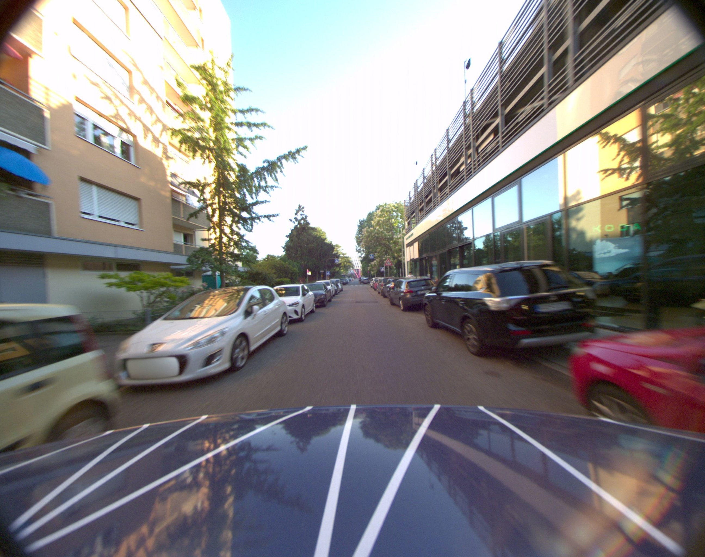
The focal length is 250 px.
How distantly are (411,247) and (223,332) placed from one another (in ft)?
73.2

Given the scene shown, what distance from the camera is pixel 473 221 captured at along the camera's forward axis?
11.6 meters

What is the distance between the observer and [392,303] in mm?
13577

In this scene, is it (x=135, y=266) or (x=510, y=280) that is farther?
(x=135, y=266)

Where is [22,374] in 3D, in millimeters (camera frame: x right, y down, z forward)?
(-2454, 689, 1834)

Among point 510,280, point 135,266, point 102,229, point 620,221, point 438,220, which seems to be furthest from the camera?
point 620,221

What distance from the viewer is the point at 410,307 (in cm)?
1062

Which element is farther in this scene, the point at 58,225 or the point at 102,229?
the point at 102,229

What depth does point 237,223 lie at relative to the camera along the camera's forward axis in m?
15.3

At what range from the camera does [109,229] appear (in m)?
9.48

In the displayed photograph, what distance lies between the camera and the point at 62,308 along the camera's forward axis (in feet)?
26.1

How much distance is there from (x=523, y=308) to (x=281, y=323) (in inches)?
224

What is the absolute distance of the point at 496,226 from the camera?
9.79 metres

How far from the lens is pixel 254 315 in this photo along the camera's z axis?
16.7 feet

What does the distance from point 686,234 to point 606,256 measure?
4209 millimetres

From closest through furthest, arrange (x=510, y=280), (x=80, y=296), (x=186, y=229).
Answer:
(x=510, y=280), (x=80, y=296), (x=186, y=229)

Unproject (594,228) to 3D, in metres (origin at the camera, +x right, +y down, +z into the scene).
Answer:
(25.78, -5.59, 26.52)

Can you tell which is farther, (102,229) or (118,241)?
(118,241)

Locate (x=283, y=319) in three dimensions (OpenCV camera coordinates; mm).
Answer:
(-2033, 1092, 7125)

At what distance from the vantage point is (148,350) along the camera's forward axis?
12.4ft

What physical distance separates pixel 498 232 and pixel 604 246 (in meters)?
24.4

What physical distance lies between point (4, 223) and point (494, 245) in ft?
49.7

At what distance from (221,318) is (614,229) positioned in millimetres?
33777
